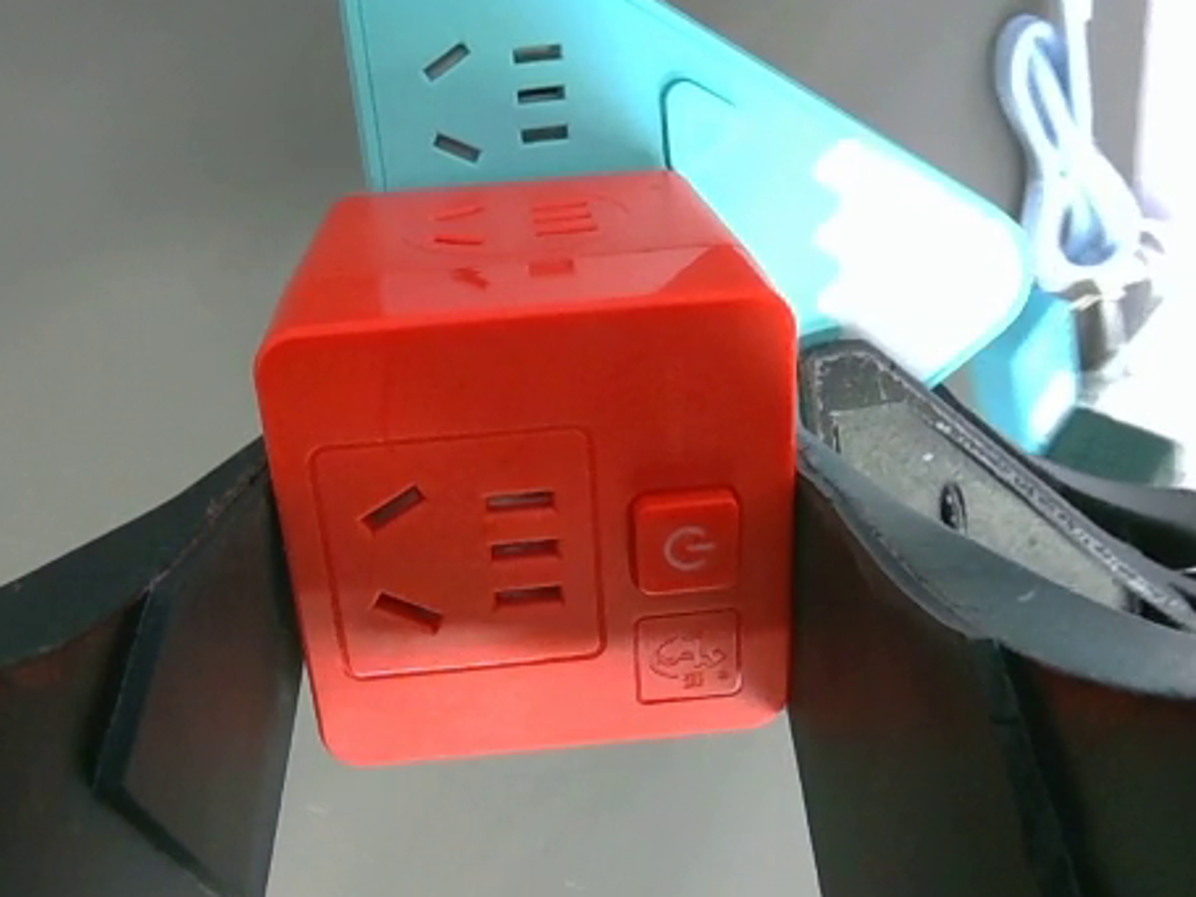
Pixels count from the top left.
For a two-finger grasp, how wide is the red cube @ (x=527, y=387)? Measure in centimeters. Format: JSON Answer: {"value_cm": 5.7}
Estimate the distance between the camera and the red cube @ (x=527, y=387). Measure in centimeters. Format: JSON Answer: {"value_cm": 10.9}
